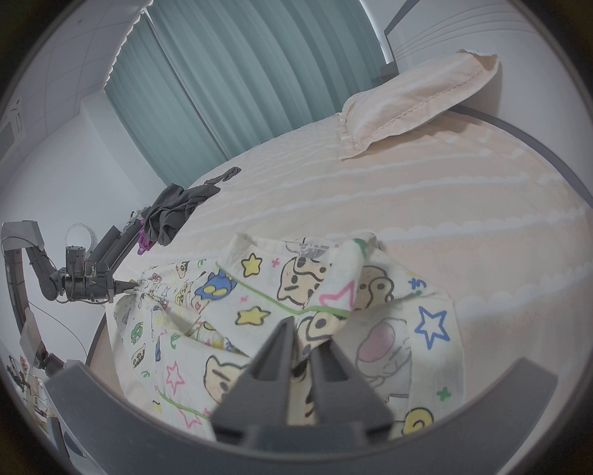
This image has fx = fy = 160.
Question: Depth-wise, the surface at (172, 239) or the surface at (362, 166): which comes first?
Answer: the surface at (362, 166)

Question: Depth-wise, the surface at (441, 259) or the surface at (199, 191): which comes first?
Answer: the surface at (441, 259)

Question: Depth-wise, the surface at (201, 158) or the surface at (422, 151): which comes first?
Answer: the surface at (422, 151)

Question: Along the viewing direction, how far away is the surface at (407, 280)? Roughly is fine. Spell it out.
Answer: nine centimetres

